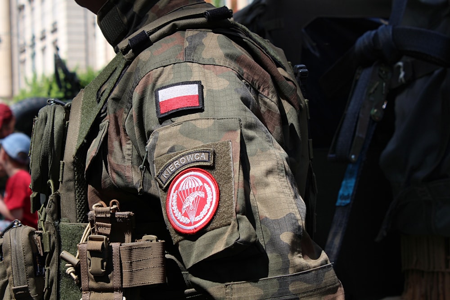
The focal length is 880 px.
Based on the photo, the length of the sleeve pocket is estimated at 0.18 m.
The distance separating the sleeve pocket @ (202, 187) and the shoulder strap @ (78, 139) is roughly 0.26 m.
The estimated width of the strap buckle @ (97, 254) is 0.03 m.
The distance from the camera to the strap buckle @ (97, 254) comes out to 1.24 m.
The span of the strap buckle @ (97, 254) along its longest direction is 0.06 m.
The z-distance from the camera to the sleeve pocket is 1.14 m.
The picture puts the shoulder strap @ (78, 139) at a depth of 1.31 m.
